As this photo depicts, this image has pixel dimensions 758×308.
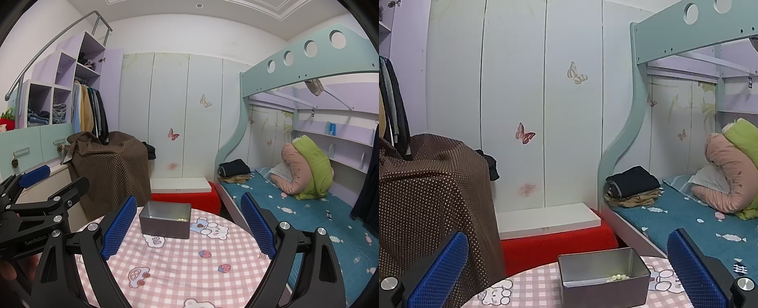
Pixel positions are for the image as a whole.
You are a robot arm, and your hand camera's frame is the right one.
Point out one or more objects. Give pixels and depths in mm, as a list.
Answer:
- red stool (560, 243): 1353 mm
- grey metal tin (605, 295): 348 mm

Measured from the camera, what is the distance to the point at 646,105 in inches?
69.47

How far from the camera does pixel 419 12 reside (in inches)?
46.54

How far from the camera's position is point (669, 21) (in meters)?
1.23

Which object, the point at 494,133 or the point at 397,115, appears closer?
the point at 397,115

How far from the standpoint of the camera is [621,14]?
1.62 metres

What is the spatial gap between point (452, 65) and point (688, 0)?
1.43 meters

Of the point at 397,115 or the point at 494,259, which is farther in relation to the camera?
the point at 397,115

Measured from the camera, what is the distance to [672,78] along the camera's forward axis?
5.882 ft

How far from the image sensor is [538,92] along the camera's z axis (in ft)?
5.11

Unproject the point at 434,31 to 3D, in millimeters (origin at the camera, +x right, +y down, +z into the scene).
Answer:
(-854, -796, 1300)

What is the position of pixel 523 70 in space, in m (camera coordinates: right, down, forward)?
(-0.286, -0.528, 1.511)

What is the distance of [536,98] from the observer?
1.56m

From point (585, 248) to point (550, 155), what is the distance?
2.095 feet

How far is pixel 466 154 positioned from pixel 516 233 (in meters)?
0.55

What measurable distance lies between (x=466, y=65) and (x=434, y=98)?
0.946 feet

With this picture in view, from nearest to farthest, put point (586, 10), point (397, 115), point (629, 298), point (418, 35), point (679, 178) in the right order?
point (629, 298)
point (397, 115)
point (418, 35)
point (586, 10)
point (679, 178)

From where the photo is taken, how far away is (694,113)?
74.82 inches
